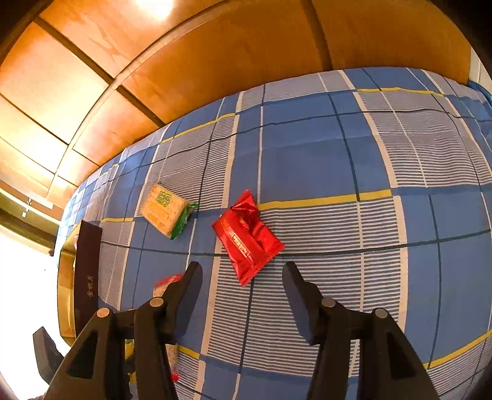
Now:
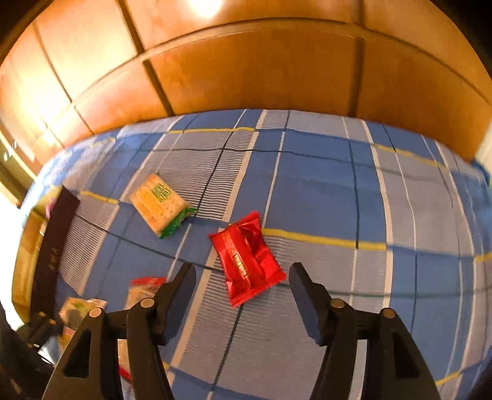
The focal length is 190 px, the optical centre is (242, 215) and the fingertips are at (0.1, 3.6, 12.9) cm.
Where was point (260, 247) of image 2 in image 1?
[256, 224]
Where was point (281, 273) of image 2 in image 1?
[279, 244]
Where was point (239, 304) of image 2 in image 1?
[247, 283]
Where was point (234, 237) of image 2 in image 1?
[230, 220]
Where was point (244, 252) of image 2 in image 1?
[241, 232]
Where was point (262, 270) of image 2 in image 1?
[261, 244]
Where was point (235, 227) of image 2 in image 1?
[229, 210]
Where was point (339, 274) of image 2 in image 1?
[343, 233]
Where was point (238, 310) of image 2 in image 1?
[249, 288]
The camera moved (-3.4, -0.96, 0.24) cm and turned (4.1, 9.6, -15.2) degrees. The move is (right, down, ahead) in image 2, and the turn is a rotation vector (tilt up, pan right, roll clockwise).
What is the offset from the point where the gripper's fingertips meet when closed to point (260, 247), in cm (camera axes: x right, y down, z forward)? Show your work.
In image 1: (256, 224)
Lens distortion: small
Corrected for the turn = (256, 224) rotated by (-4.1, -9.6, 15.2) degrees = (220, 237)
Disparity in x = 220 - 260 = -40 px
Pixels from centre = 220 - 242 = -22 px
Depth = (focal length * move right - pixels from centre * move ahead) / disparity = (190 * (-3.4) - (-22) * 0.24) / (-40) = (-646 - (-5.28)) / (-40) = -640.72 / (-40) = 16.0 cm
Right of the camera = (x - centre x) * depth / focal length = (260 - 242) * 16.0 / 190 = 1.5 cm
Down from the camera = (y - centre y) * depth / focal length = (247 - 215) * 16.0 / 190 = 2.7 cm
From the fingertips = (right, down, depth) - fingertips = (1.5, 2.7, 16.0) - (0.1, 3.6, 12.9) = (1.4, -0.9, 3.1) cm
Would the fingertips close on that exact spot? no
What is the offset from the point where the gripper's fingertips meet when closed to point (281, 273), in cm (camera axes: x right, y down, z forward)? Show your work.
In image 1: (279, 244)
Lens distortion: small
Corrected for the turn = (279, 244) rotated by (-4.1, -9.6, 15.2) degrees = (237, 262)
Disparity in x = 237 - 281 = -44 px
Pixels from centre = 237 - 242 = -5 px
Depth = (focal length * move right - pixels from centre * move ahead) / disparity = (190 * (-3.4) - (-5) * 0.24) / (-44) = (-646 - (-1.2)) / (-44) = -644.8 / (-44) = 14.7 cm
Right of the camera ~ 3.2 cm
Down from the camera ~ 4.8 cm
From the fingertips = (right, down, depth) - fingertips = (3.2, 4.8, 14.7) - (0.1, 3.6, 12.9) = (3.1, 1.2, 1.8) cm
Would the fingertips close on that exact spot? maybe
